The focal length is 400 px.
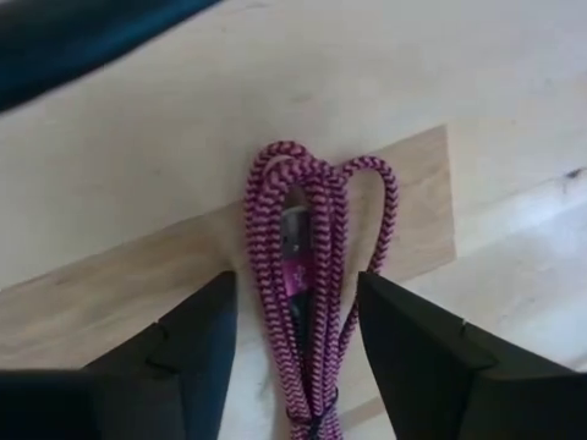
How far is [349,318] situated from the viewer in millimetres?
116

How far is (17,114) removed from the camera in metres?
0.071

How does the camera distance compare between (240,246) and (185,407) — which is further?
(240,246)

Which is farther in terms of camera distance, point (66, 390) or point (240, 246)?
point (240, 246)

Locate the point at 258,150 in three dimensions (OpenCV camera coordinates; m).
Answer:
(-0.008, -0.015, 0.088)

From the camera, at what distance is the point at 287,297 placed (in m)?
0.103

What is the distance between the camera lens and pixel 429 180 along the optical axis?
0.357ft

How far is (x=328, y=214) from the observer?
9.8 cm

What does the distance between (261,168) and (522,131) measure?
7.7cm

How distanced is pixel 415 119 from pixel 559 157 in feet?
0.177

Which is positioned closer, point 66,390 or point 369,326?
point 66,390

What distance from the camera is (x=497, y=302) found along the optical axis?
13.6 centimetres

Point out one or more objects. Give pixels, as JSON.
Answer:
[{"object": "coiled USB cable", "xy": [316, 281]}]

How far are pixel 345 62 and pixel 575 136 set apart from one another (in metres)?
0.079

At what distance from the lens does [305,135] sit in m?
0.091

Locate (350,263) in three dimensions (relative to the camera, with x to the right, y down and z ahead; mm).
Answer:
(15, 12, 111)

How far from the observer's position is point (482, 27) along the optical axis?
9.9cm
